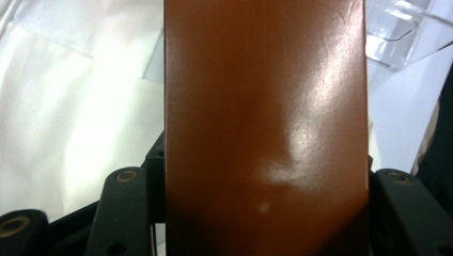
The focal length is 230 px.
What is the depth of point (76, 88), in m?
0.22
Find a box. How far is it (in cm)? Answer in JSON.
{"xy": [264, 118], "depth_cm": 6.8}
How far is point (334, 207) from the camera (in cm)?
6.8
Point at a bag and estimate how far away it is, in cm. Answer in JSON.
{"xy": [68, 118], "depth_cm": 22.0}
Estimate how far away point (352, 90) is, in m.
0.07
